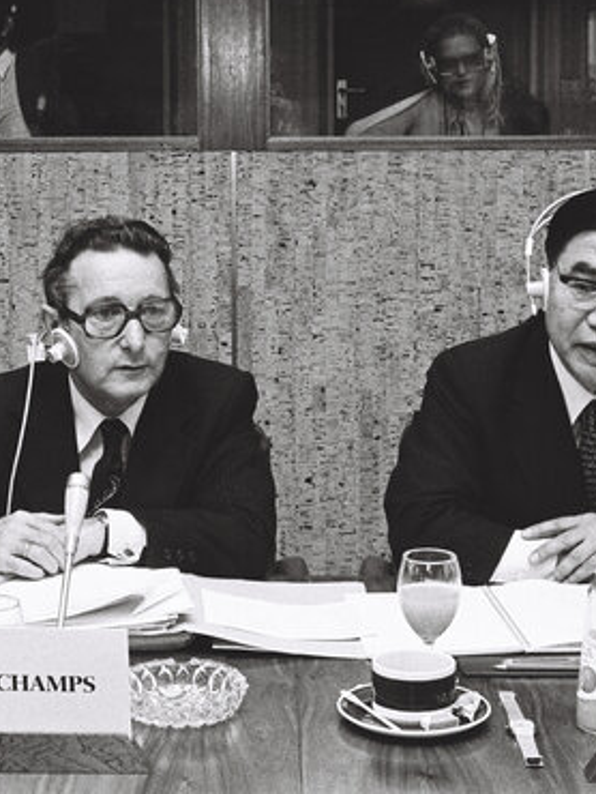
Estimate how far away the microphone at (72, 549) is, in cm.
178.2
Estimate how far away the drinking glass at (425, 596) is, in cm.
169.1
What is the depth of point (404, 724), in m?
1.54
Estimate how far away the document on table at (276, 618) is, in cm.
191.7
